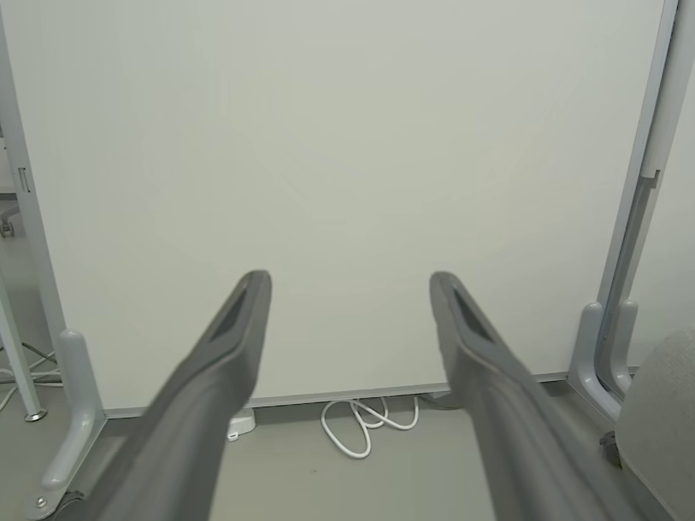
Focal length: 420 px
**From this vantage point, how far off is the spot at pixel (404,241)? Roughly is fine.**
Approximately 72cm.

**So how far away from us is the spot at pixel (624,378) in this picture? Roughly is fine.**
Approximately 85cm.

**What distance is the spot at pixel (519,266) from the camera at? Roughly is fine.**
Approximately 76cm.

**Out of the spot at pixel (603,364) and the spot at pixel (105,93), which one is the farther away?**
The spot at pixel (603,364).

